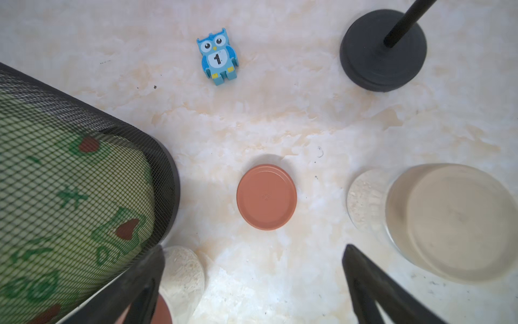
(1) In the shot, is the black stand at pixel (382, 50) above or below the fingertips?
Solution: Above
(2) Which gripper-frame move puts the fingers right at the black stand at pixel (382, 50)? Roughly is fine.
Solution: 18 cm right; 10 cm up; 23 cm forward
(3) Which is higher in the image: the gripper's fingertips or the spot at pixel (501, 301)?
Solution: The gripper's fingertips
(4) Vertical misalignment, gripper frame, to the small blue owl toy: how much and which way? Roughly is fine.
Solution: 9 cm up
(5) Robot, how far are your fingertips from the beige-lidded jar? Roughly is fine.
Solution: 15 cm
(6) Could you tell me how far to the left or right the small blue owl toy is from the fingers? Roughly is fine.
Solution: 5 cm left
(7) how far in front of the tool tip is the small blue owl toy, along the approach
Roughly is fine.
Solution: 23 cm
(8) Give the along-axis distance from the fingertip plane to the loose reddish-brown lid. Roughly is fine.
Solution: 13 cm
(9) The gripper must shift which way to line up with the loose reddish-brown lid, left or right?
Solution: Right
